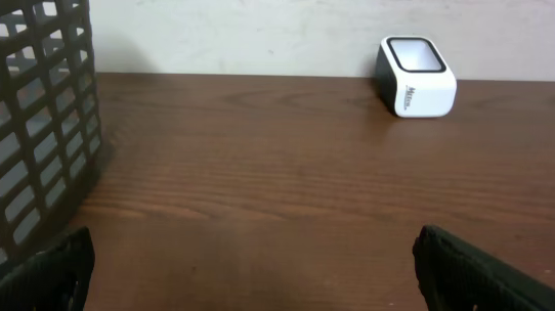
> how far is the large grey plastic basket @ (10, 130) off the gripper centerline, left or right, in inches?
5.8 inches to the left
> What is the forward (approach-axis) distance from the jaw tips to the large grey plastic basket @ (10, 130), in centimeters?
11.2 centimeters
